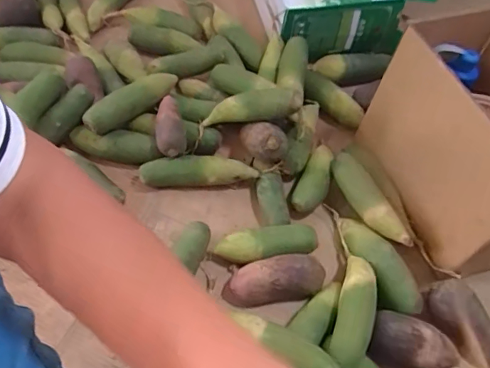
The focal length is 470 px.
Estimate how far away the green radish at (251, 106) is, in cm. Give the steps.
Endpoints: (202, 121), (302, 104)
Real size ≈ 18.9 cm
Size in the image = √((302 - 202)² + (121 - 104)²) = 101 px
Depth = focal length · real size / size in the image = 470 · 18.9 / 101 = 88.0 cm
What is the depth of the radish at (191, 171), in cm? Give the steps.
Endpoints: (138, 174), (258, 171)
Real size ≈ 22.3 cm
Size in the image = √((258 - 138)² + (174 - 171)²) = 120 px
Depth = focal length · real size / size in the image = 470 · 22.3 / 120 = 87.3 cm
